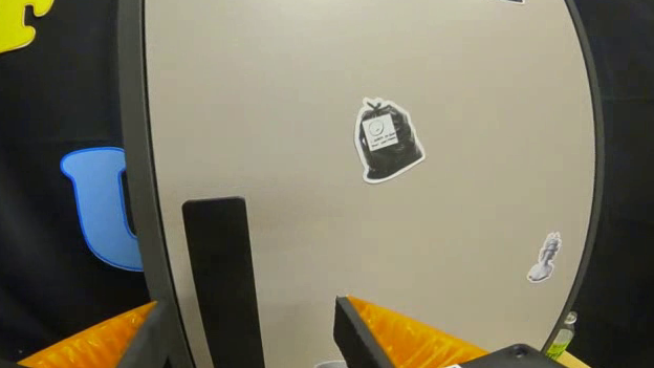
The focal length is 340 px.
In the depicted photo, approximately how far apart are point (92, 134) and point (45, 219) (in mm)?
218

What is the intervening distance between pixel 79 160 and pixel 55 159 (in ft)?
0.206

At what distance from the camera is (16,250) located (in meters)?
0.472

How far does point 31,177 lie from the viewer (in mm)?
480

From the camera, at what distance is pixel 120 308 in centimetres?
53.8

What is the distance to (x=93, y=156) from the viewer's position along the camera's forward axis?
1.650 ft

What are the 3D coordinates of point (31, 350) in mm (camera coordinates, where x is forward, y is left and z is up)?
(484, 644, -483)

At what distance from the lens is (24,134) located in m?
0.473

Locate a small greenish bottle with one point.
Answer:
[562,336]

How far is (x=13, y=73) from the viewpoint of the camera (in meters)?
0.450

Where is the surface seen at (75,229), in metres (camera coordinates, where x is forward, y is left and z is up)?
(0.506, 0.453, -0.107)

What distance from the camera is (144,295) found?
545 millimetres

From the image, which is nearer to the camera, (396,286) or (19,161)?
(396,286)

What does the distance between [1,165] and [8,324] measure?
0.434 metres

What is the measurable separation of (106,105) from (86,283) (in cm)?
40.3

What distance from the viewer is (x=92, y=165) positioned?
1.642ft

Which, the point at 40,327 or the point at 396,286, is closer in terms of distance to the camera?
the point at 396,286
